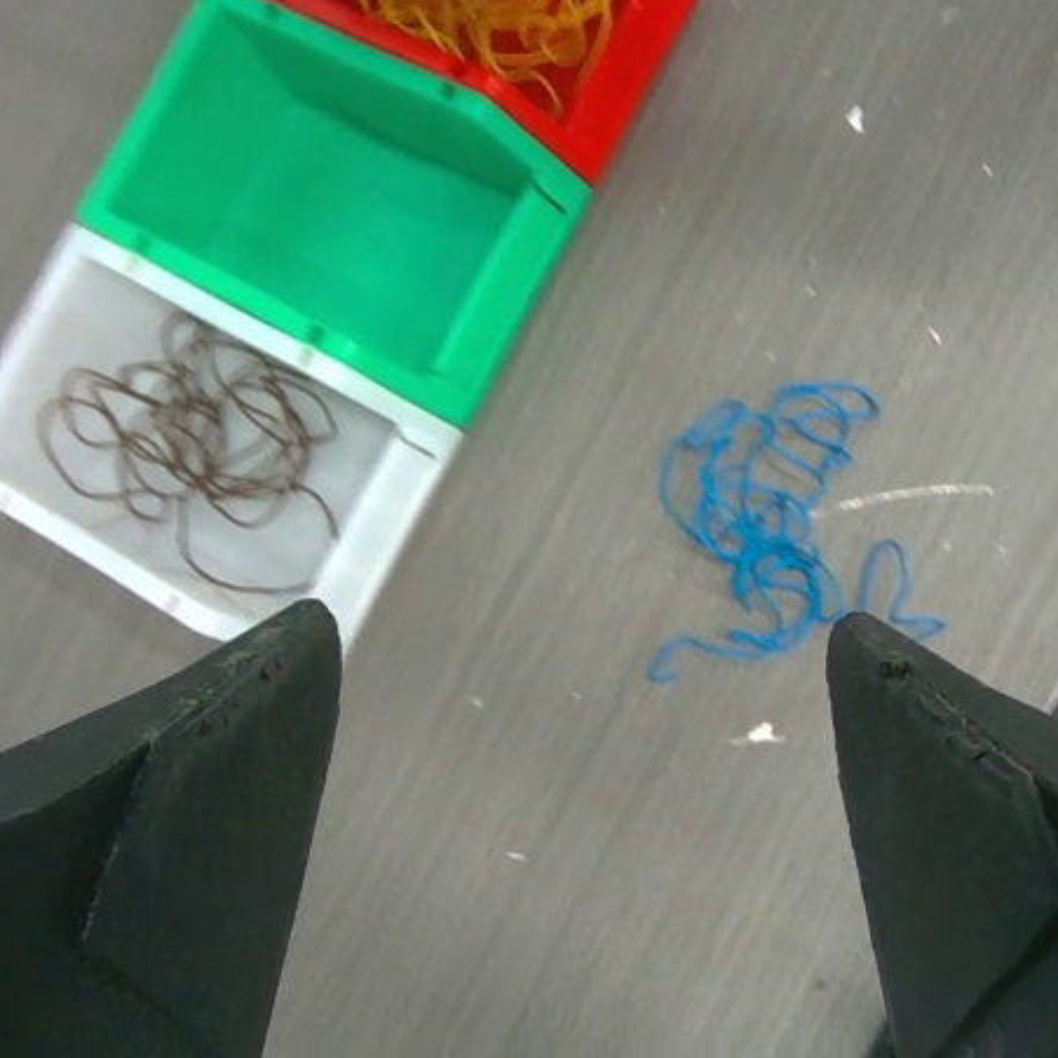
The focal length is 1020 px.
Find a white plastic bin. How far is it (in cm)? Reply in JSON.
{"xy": [109, 296], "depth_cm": 44.6}
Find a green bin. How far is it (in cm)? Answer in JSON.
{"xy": [322, 179], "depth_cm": 49.4}
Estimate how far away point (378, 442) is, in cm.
47.4
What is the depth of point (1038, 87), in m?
0.453
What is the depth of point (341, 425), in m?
0.478
